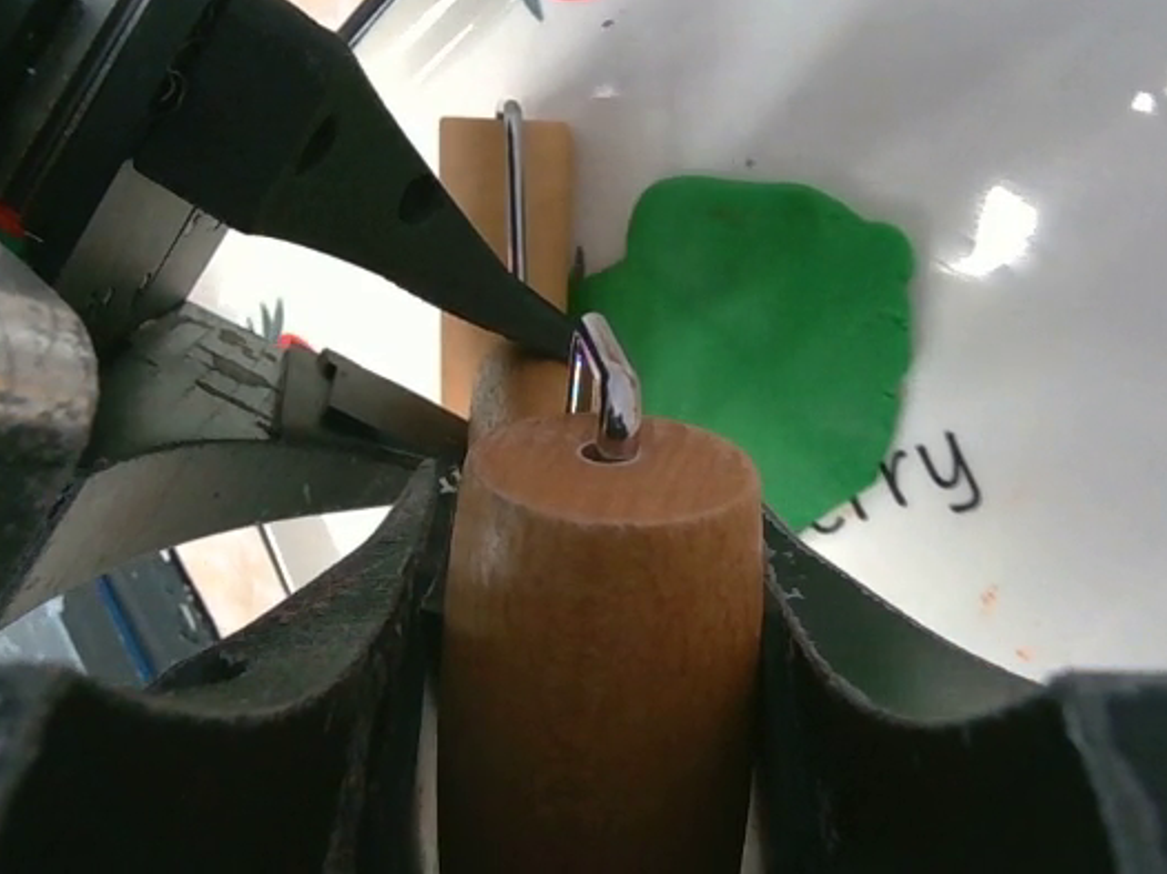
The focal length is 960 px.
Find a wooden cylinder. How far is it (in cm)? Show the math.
Location: (597, 666)
Edge pixels: (444, 642), (756, 655)
Apparent size = sqrt((756 - 444)**2 + (655 - 642)**2) = 312 px
Physical size ~ 2.6 cm
Distance = focal length * physical size / apparent size = 960 * 2.6 / 312 = 8.0 cm
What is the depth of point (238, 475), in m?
0.135
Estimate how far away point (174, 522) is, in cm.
12.9
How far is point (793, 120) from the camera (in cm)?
19.7
